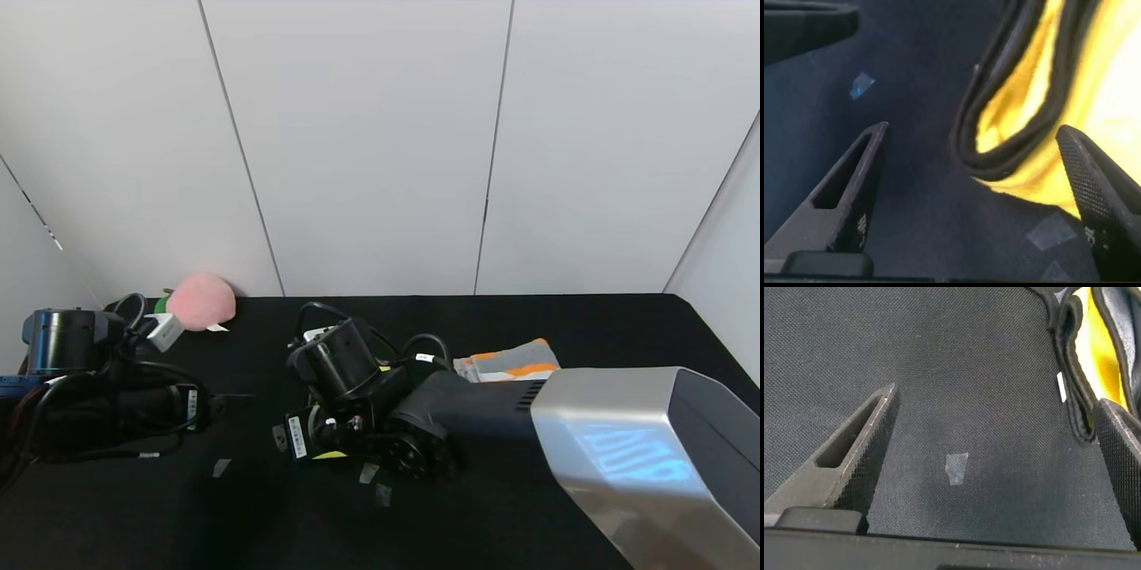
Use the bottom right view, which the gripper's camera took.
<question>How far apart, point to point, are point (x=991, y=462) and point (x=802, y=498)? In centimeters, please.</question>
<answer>That's roughly 15.6 centimeters.</answer>
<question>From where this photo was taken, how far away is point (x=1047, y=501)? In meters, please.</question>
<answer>Roughly 0.216 meters.</answer>
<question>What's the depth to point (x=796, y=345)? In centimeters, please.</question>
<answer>Somewhere near 18.7 centimeters.</answer>
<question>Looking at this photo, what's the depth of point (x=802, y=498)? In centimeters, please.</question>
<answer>About 7.3 centimeters from the camera.</answer>
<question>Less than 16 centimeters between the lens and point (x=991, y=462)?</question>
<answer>No.</answer>
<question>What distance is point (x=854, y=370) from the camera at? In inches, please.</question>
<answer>Roughly 7.6 inches.</answer>
